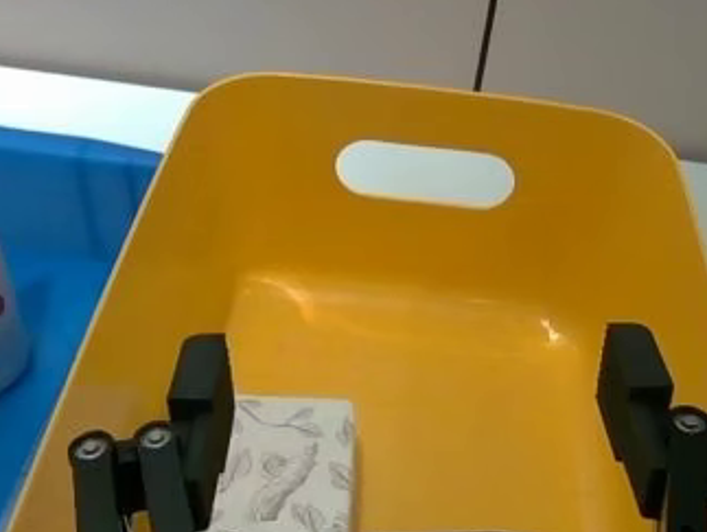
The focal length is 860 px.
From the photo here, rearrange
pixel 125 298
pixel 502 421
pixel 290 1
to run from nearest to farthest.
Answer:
1. pixel 125 298
2. pixel 502 421
3. pixel 290 1

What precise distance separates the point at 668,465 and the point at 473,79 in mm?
393

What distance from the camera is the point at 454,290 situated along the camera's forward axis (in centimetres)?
42.3

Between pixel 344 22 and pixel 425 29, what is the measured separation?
0.152 ft

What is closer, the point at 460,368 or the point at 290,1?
the point at 460,368

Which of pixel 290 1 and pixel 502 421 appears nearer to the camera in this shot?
pixel 502 421

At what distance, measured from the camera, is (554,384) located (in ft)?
1.294

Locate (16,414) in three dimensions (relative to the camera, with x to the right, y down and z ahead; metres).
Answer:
(-0.142, 0.063, 0.369)

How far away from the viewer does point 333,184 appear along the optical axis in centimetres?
38.6

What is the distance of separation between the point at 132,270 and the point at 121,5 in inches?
11.15

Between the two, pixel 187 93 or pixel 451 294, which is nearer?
pixel 451 294

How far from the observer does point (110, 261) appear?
0.431 meters

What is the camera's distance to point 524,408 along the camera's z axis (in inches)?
15.18

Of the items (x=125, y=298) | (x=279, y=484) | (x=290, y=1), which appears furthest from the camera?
(x=290, y=1)

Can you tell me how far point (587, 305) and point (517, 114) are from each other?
0.102 m

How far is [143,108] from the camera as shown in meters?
0.526

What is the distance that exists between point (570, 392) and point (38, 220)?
26.3 cm

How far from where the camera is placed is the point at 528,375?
39.9cm

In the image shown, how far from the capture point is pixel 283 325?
40.9 centimetres

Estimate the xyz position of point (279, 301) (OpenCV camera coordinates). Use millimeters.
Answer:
(-36, 17, 417)

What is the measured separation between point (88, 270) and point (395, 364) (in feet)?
0.517

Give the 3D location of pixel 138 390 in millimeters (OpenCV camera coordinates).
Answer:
(-69, 40, 282)

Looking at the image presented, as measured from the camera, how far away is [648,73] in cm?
47.8
